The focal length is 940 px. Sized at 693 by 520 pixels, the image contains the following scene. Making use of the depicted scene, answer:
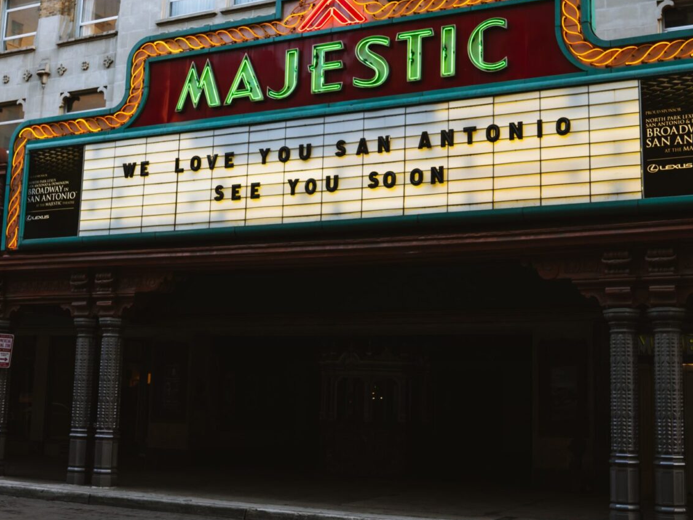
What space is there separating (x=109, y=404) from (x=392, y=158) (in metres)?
6.96

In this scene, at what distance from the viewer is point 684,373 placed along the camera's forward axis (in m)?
17.2

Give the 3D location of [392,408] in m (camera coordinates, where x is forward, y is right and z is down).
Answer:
(20.30, 0.99, 3.18)

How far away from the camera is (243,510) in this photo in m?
14.8

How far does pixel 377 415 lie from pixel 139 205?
7.12m

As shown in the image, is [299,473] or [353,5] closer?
[353,5]

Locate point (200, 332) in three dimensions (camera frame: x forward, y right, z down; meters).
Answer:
(23.16, -3.56, 1.75)

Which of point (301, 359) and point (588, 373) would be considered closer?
point (588, 373)

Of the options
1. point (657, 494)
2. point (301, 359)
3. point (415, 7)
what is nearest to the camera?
point (657, 494)

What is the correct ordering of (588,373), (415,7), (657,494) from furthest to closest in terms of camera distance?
(588,373) → (415,7) → (657,494)

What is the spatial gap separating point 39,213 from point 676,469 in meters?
12.2

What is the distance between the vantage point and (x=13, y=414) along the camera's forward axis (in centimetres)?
2607

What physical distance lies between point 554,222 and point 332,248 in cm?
348

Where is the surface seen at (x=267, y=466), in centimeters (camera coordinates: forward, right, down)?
(2277, -188, 493)

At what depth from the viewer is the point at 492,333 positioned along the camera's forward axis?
19.5m

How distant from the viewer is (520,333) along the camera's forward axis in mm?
19348

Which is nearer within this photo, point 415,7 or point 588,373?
point 415,7

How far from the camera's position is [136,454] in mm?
23856

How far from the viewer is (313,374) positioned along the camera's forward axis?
24.6 meters

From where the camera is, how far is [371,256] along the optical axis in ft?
47.6

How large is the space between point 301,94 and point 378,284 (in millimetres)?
5320

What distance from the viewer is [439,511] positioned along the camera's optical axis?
14970 mm

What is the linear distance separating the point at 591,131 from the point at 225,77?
661cm
